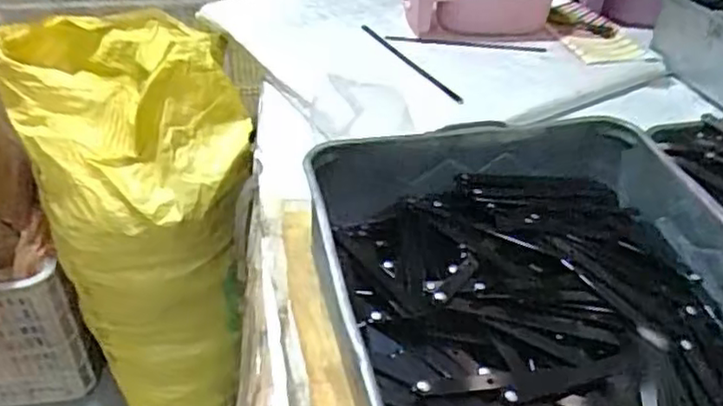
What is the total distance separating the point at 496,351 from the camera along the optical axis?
61.8 centimetres

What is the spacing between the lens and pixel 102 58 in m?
1.414

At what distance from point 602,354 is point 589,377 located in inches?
1.32

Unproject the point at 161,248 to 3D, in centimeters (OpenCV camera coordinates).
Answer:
(-34.6, 8.3, 122.8)

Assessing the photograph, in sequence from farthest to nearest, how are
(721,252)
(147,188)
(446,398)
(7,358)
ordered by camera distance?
(7,358), (147,188), (721,252), (446,398)

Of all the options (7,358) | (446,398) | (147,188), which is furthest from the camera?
(7,358)

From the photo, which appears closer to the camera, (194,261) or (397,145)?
(397,145)

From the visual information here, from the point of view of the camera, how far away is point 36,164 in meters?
1.235

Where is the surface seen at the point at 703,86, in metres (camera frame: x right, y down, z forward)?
(0.612, -0.208, 1.184)

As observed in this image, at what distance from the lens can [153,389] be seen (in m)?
1.458

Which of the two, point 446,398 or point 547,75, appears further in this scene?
point 547,75

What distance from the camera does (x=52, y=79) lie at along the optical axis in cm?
118.1

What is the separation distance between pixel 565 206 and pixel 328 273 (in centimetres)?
33.9

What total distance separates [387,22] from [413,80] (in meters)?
0.232

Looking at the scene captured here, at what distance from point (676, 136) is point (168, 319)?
983 mm

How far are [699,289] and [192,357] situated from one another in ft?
3.400

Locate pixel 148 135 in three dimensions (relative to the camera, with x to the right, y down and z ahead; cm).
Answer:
(-37.3, -11.8, 125.5)

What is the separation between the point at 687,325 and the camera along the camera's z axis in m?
0.637

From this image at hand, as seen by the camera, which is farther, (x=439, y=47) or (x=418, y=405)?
(x=439, y=47)

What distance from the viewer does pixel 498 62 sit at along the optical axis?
1219mm

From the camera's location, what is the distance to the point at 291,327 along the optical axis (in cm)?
70.7

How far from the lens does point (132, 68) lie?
1.410 metres

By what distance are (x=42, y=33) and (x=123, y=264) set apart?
1.628ft
